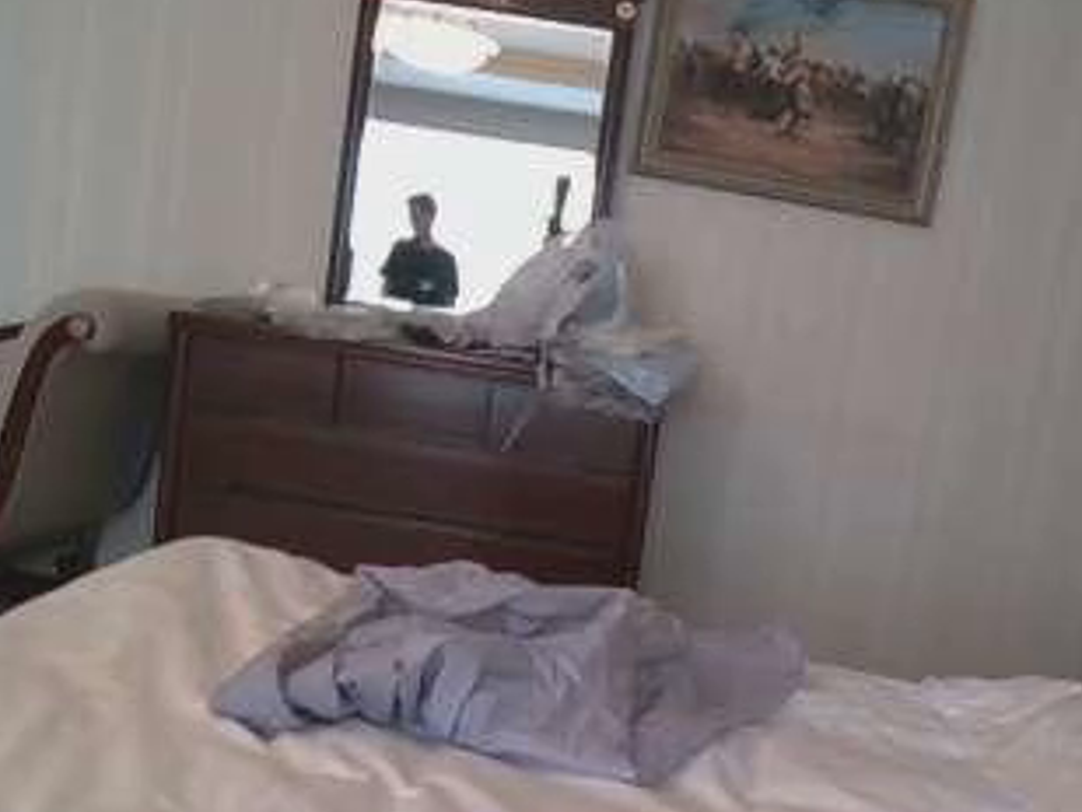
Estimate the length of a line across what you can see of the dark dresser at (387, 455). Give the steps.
Physical span ~ 112.9 cm
Edges: (168, 425), (647, 491)
Span in the image = sqrt((647 - 168)**2 + (491 - 425)**2) = 484 px
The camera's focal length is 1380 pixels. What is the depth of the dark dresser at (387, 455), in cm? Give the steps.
Depth = focal length * physical span / span in the image = 1380 * 112.9 / 484 = 321.9 cm
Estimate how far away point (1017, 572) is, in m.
3.752
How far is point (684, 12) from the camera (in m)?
3.517
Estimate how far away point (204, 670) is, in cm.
130.6
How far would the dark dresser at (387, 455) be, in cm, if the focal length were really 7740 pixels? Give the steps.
Depth = focal length * physical span / span in the image = 7740 * 112.9 / 484 = 1805.5 cm
